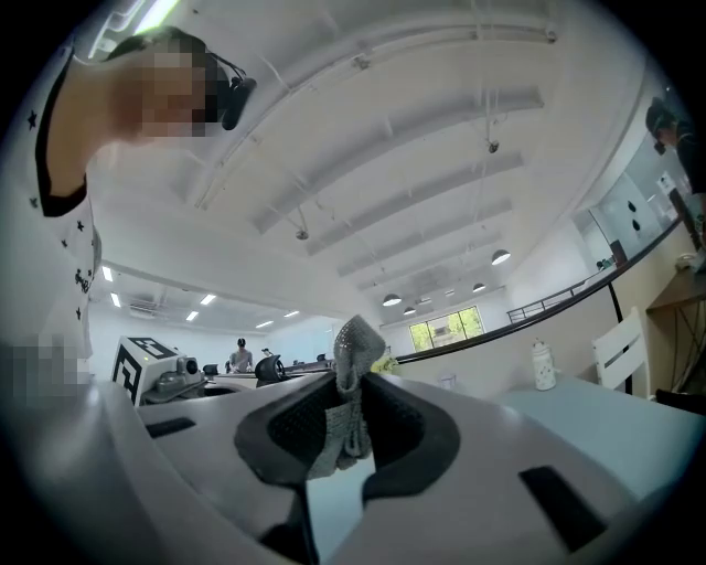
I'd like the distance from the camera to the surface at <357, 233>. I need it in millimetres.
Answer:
about 3734 mm
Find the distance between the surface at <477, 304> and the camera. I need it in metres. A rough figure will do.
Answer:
about 5.12 m
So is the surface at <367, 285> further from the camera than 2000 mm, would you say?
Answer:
yes
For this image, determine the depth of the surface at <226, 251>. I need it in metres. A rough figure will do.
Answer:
about 2.39 m
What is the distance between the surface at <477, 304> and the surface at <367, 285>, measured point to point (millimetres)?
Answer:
about 3995 mm
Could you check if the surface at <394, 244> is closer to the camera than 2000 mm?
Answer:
no
